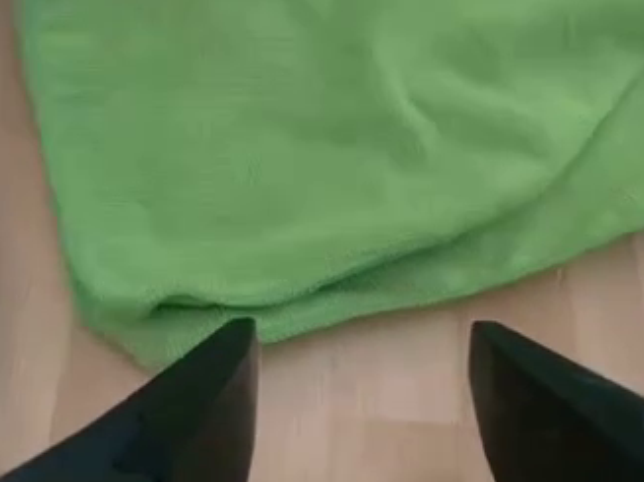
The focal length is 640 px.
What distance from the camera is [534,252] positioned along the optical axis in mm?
249

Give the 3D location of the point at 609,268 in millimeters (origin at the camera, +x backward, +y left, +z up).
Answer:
(-264, -117, -11)

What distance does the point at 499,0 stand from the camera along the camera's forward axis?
0.993 ft

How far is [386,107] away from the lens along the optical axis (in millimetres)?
268

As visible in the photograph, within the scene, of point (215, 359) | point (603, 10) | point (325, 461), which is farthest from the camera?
point (603, 10)

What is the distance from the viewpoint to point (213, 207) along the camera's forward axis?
0.777ft

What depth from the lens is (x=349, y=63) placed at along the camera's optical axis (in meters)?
0.274

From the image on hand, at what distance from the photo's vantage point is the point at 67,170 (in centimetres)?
23.4

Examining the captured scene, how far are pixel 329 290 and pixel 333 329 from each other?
1.4 centimetres

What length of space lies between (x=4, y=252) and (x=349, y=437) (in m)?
0.136

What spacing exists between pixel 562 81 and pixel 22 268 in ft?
0.778

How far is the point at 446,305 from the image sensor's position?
242 mm

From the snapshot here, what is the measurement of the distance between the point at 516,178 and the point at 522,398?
0.632ft

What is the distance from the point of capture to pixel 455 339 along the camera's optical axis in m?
0.238

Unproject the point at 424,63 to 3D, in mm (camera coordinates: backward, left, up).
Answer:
(-279, -44, 77)

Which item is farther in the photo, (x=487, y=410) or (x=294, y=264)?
(x=294, y=264)

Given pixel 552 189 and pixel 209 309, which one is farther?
pixel 552 189

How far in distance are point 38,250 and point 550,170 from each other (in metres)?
0.200

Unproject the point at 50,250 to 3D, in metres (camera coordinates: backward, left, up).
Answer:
(-0.222, 0.097, -0.004)

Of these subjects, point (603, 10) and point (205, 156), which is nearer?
point (205, 156)

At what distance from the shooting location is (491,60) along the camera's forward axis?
28.5 centimetres

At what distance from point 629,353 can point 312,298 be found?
126mm

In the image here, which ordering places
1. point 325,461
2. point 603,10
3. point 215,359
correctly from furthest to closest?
point 603,10, point 325,461, point 215,359
